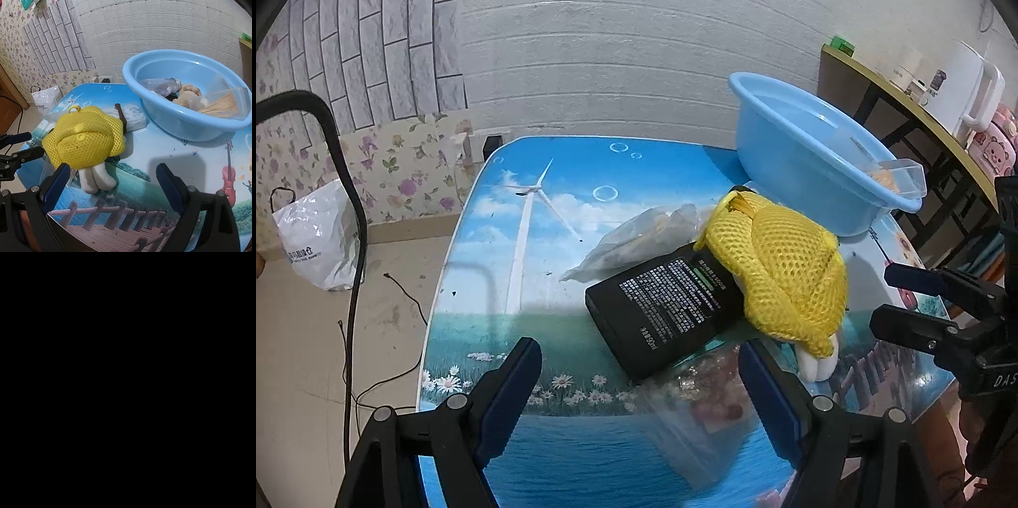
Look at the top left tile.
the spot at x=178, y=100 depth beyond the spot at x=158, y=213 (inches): 2.6
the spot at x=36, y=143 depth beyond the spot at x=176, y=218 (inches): 4.8
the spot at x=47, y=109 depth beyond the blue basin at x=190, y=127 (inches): 35.0
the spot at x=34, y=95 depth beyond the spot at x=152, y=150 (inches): 29.1
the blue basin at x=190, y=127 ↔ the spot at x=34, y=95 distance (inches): 52.2
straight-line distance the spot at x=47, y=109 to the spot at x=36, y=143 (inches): 39.7
